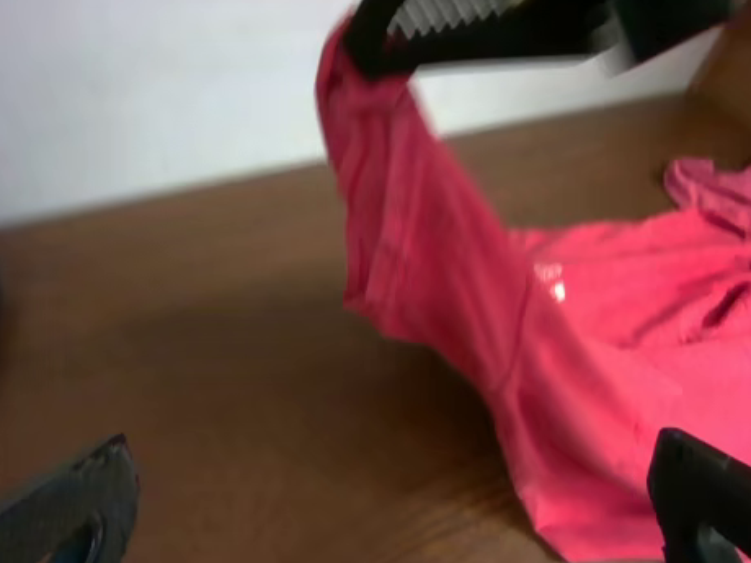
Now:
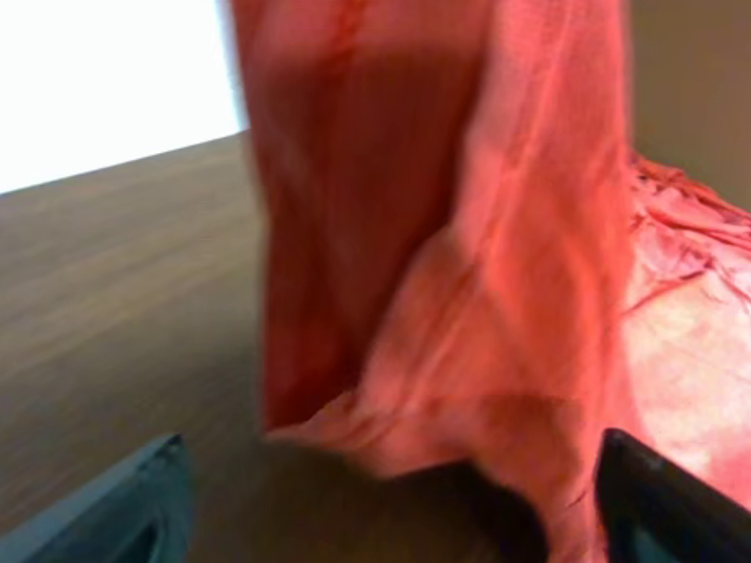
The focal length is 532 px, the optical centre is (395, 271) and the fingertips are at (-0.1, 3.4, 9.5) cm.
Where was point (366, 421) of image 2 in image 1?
[370, 304]
